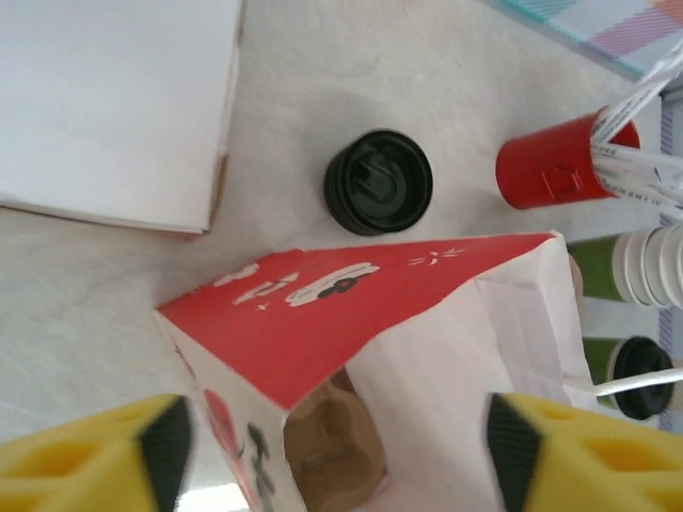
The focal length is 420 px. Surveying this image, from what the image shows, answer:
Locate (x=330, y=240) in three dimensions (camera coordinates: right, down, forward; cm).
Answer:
(-0.5, -1.6, 39.6)

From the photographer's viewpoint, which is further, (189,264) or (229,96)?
(189,264)

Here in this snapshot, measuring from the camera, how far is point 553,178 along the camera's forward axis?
44.4cm

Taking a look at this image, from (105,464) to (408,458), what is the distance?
299 millimetres

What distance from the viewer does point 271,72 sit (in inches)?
14.74

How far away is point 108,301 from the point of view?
308 millimetres

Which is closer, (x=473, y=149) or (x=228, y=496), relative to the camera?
(x=228, y=496)

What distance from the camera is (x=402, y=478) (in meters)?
0.336

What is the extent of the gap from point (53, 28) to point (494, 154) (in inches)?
17.51

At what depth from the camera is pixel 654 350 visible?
437mm

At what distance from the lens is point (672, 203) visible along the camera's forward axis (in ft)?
1.190

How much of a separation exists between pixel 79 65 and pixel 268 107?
153 mm

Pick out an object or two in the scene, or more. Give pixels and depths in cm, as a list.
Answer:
- black lid (379, 195): 37.5 cm

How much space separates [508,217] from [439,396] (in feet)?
1.062

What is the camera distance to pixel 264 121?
0.370 meters

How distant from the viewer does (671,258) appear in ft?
1.312

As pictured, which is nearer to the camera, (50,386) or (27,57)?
(27,57)

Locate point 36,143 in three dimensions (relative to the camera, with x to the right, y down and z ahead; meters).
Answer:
(-0.176, -0.067, 0.244)
